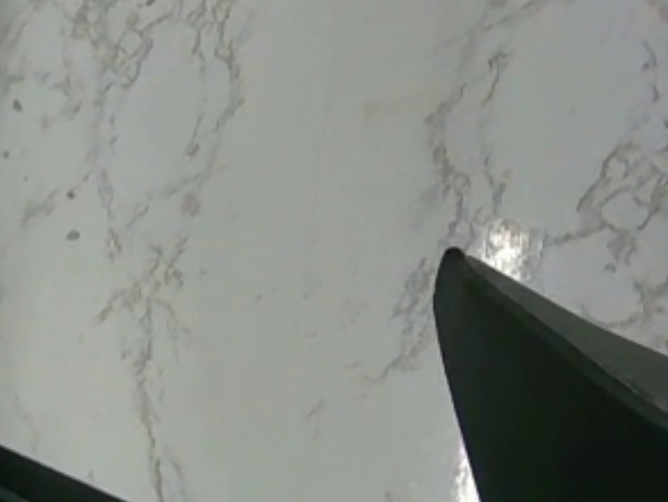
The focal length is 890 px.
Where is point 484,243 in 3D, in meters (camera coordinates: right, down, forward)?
(0.064, -0.004, 0.404)

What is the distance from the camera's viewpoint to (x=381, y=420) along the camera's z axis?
1.395 ft

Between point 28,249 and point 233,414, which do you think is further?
point 28,249

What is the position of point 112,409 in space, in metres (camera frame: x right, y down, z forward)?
(-0.127, 0.090, 0.509)

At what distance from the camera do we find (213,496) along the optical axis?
472 millimetres

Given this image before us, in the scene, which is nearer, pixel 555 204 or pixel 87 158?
pixel 555 204

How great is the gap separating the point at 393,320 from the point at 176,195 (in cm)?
14.6

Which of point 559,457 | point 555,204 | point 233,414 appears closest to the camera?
point 559,457

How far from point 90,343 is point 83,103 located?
14.6 centimetres

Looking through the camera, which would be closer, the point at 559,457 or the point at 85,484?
the point at 559,457

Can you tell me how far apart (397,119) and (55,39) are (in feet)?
0.824

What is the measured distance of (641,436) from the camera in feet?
0.296

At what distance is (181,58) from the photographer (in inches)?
19.38

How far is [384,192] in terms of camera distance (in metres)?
0.428

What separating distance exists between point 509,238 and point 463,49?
0.287 ft

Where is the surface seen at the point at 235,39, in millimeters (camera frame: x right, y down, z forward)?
(-53, -114, 474)

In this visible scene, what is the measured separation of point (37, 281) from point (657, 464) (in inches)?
19.84

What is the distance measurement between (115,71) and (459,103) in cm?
21.9

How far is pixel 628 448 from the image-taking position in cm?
9.3

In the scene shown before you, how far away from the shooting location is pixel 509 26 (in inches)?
15.73

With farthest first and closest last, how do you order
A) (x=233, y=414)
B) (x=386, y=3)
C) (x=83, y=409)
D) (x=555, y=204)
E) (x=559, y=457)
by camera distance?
(x=83, y=409) > (x=233, y=414) > (x=386, y=3) > (x=555, y=204) > (x=559, y=457)

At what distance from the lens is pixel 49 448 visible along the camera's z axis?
53.3cm

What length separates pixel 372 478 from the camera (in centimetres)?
42.7
